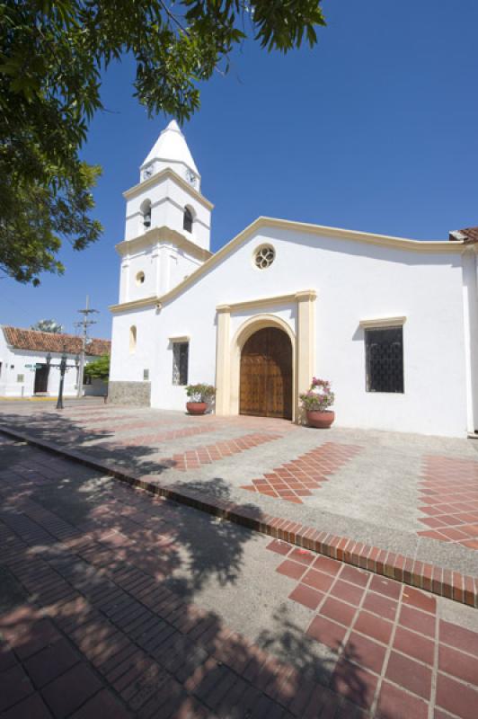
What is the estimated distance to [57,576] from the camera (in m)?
2.26

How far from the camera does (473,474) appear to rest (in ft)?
15.6

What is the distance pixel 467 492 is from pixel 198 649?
12.9 feet

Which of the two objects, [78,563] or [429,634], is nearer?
[429,634]

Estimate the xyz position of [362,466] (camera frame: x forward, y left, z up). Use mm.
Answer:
(5066, -2061, -1776)

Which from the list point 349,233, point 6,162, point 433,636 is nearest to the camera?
point 433,636

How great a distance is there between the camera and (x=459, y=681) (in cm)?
152

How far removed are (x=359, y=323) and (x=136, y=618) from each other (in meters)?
8.81

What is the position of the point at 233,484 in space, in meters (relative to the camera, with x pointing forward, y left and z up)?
(4.03, 0.08, -1.66)

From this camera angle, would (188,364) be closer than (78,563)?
No

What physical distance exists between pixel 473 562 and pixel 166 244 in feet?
53.9

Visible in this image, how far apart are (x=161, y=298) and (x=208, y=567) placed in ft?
44.5

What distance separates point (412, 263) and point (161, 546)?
30.0ft

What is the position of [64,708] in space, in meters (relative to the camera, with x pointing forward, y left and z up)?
(1.35, 0.77, -1.55)

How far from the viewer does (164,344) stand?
14422 millimetres

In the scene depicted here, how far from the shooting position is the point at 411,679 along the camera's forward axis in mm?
1524

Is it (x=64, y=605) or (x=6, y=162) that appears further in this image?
(x=6, y=162)

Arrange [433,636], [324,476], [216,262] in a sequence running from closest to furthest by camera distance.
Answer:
[433,636], [324,476], [216,262]

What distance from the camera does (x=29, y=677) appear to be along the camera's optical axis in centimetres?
149

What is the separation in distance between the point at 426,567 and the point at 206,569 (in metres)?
1.67

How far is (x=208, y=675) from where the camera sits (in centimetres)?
152

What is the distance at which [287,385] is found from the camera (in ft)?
35.7

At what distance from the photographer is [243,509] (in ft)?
10.7
